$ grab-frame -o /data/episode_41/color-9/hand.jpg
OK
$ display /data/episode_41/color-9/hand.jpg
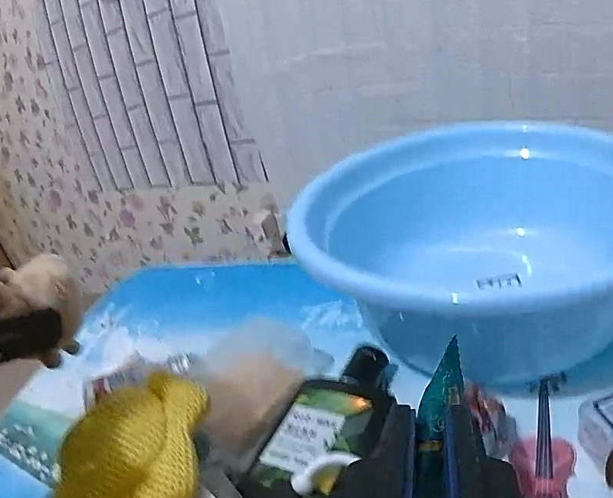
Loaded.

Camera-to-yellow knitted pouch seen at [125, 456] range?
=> Approximately 7.7 in.
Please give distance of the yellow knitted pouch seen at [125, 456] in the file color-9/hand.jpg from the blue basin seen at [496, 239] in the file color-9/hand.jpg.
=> Approximately 12.4 in.
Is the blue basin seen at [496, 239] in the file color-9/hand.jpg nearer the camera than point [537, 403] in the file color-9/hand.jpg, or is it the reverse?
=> Point [537, 403] in the file color-9/hand.jpg.
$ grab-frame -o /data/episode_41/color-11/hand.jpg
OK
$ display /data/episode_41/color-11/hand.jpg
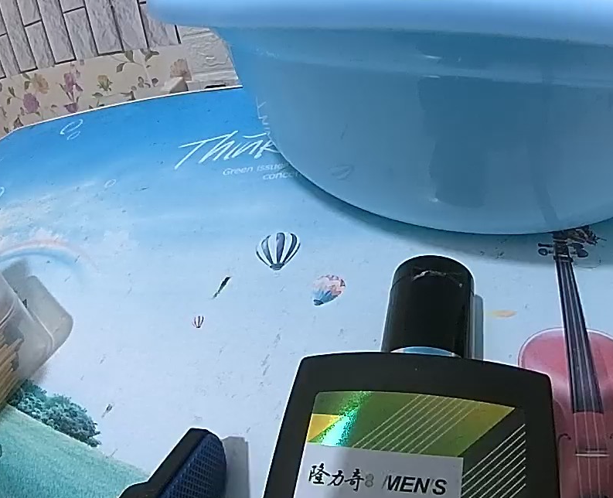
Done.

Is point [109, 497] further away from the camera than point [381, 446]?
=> Yes.
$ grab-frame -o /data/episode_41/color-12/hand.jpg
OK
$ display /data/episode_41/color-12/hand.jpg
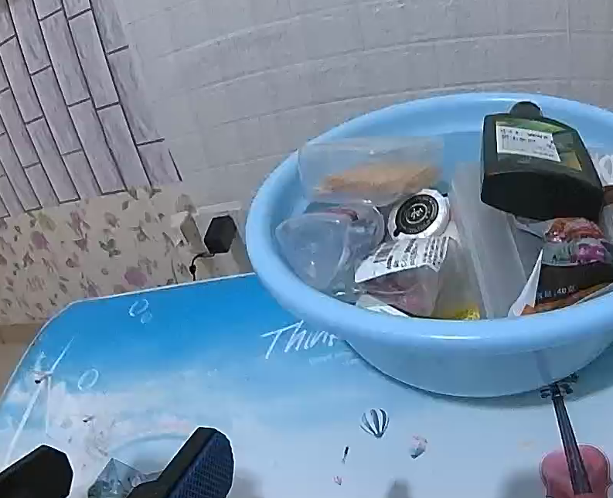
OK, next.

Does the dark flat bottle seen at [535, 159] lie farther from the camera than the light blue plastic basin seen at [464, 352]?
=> Yes.
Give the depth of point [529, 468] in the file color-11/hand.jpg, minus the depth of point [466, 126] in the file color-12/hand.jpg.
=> -10.1 in.
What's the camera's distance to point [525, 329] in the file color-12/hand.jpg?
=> Approximately 5.7 in.
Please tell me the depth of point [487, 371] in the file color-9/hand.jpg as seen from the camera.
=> Approximately 9.5 in.
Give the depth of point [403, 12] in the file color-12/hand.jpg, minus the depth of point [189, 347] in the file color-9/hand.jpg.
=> 8.7 in.
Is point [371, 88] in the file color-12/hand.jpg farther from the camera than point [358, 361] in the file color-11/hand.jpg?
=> Yes.
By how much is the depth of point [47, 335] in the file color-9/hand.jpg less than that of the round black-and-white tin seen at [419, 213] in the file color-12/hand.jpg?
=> 2.9 in.
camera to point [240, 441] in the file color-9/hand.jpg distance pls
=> Approximately 10.6 in.
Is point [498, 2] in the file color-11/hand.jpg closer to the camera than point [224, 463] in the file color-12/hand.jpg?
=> Yes.
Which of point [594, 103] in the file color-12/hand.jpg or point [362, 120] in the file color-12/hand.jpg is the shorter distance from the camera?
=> Point [362, 120] in the file color-12/hand.jpg.
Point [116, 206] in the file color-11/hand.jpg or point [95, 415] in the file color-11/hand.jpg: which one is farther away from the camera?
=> Point [116, 206] in the file color-11/hand.jpg.
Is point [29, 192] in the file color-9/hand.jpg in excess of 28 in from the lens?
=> Yes.
